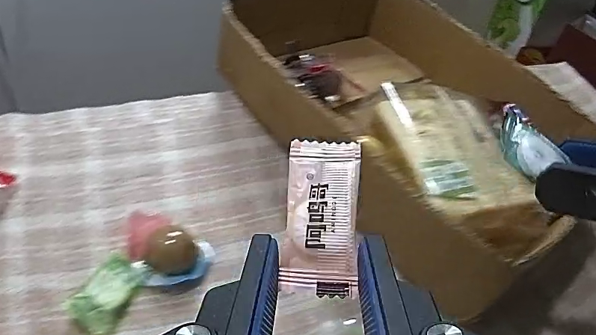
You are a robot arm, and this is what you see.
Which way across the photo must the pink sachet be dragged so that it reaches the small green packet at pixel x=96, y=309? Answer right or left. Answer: left
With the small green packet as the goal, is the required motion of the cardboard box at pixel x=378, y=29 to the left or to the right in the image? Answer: left
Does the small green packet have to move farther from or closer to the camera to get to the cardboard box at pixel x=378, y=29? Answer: farther
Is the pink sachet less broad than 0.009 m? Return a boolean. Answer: False
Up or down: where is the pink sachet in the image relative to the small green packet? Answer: up
